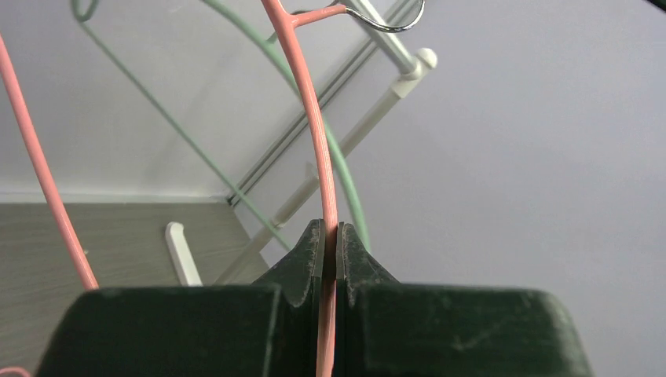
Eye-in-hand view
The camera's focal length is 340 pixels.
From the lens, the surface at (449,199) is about 719 mm away.
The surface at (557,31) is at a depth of 649 mm.
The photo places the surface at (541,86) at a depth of 657 mm.
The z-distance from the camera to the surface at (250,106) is 732 mm.
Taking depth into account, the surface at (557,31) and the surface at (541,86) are 106 mm apart.
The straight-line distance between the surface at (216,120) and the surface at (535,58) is 653 mm.
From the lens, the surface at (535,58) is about 664 mm away.
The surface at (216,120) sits 702 mm from the camera.
